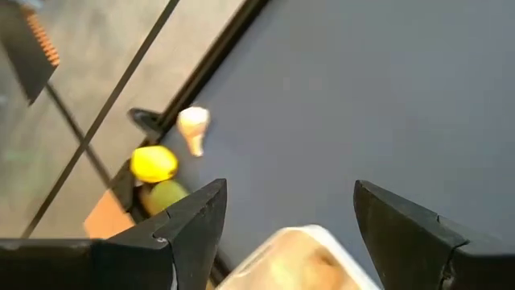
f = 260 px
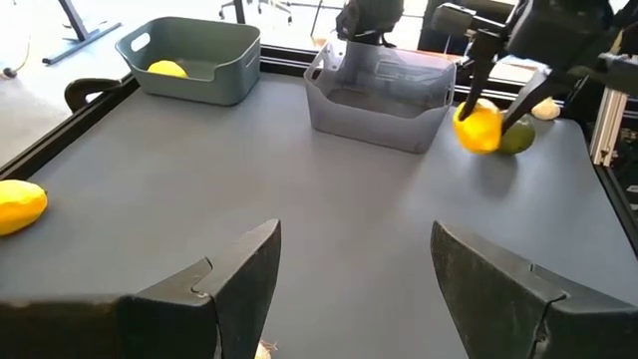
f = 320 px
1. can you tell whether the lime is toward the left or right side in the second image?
Right
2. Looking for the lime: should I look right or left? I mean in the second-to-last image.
Left
